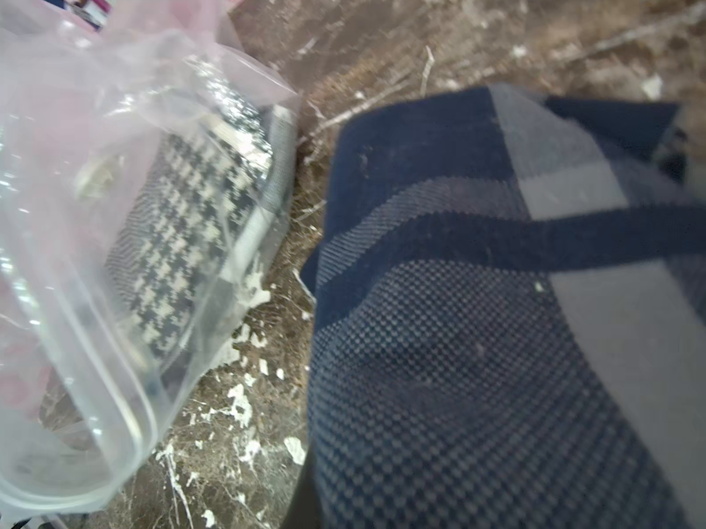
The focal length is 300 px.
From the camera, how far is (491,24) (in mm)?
218

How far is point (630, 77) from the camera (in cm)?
16.8

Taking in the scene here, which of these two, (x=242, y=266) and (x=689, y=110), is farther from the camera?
(x=242, y=266)

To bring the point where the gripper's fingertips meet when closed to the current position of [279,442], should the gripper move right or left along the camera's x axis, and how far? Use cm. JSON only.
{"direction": "left", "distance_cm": 5.3}

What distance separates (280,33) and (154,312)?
0.340 metres

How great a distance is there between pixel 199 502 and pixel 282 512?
10.1cm

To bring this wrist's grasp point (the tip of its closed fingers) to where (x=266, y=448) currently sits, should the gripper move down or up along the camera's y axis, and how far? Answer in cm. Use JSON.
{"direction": "down", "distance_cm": 8.6}

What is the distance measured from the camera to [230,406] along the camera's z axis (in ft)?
0.863

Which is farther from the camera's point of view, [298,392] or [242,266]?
[242,266]

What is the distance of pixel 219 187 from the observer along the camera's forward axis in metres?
0.252

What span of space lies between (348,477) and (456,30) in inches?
11.14

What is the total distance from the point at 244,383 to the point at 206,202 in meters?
0.153

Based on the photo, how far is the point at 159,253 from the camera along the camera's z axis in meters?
0.258

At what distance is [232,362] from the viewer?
0.900 feet

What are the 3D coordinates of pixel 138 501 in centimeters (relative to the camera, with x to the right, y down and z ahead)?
(-22.6, 23.2, 29.9)

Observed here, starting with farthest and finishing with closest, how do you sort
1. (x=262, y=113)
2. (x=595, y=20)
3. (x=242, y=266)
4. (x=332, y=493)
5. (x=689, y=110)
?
(x=242, y=266), (x=262, y=113), (x=595, y=20), (x=689, y=110), (x=332, y=493)

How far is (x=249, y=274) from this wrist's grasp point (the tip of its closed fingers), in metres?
0.217

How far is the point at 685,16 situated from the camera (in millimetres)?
163

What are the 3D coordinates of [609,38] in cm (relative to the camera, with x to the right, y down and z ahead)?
(14.7, -12.1, 17.8)

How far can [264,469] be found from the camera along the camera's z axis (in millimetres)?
228

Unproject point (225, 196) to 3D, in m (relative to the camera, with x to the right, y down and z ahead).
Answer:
(-0.112, -0.055, 0.253)

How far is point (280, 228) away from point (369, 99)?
13.4 centimetres

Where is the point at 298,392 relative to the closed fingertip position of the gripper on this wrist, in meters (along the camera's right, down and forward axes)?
(-0.039, 0.042, 0.134)

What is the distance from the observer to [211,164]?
0.252 meters

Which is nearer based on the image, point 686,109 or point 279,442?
point 686,109

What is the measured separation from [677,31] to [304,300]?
0.266 metres

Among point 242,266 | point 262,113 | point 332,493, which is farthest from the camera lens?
point 242,266
